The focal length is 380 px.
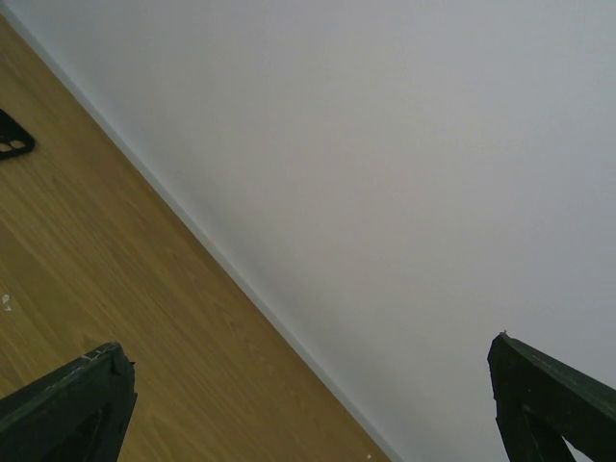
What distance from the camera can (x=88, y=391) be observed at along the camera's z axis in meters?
0.08

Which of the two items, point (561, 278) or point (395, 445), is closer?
point (561, 278)

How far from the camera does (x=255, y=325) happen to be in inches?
22.32

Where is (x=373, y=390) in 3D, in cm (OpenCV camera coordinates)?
(10.3, 25.2, 59.9)

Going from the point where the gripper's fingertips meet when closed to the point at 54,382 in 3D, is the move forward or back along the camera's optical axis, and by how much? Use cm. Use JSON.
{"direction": "back", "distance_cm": 2.3}

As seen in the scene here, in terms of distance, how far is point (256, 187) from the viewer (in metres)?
0.55

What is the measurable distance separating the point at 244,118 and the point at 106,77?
0.833 ft

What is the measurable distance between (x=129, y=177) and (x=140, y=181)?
1.6 cm

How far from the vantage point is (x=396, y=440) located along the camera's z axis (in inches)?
24.33

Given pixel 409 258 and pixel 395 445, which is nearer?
pixel 409 258

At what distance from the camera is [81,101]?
23.62 inches

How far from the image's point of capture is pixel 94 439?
0.267ft

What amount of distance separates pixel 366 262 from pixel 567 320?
25.3 cm

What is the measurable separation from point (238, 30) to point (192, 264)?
0.33m

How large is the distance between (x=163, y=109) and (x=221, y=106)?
10.7 centimetres

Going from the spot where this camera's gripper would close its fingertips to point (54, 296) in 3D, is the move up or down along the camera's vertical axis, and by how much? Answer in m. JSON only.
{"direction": "down", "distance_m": 0.036}

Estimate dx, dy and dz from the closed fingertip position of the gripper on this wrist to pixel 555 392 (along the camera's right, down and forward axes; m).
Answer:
(0.046, -0.003, -0.026)

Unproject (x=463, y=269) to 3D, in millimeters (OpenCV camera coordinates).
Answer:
(195, 48, 476)

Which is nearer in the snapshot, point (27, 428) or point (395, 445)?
point (27, 428)

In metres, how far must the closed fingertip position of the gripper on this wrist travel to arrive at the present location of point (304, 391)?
0.50

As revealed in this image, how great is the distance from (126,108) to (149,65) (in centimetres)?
8.5

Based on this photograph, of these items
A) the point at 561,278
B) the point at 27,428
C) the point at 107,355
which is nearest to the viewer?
the point at 27,428

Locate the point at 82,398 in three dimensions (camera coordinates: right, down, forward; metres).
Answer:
(-0.045, 0.033, 0.074)

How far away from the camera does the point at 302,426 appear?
51.5cm

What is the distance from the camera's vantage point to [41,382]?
0.238ft

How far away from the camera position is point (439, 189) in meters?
0.45

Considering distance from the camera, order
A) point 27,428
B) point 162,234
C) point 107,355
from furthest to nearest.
point 162,234 → point 107,355 → point 27,428
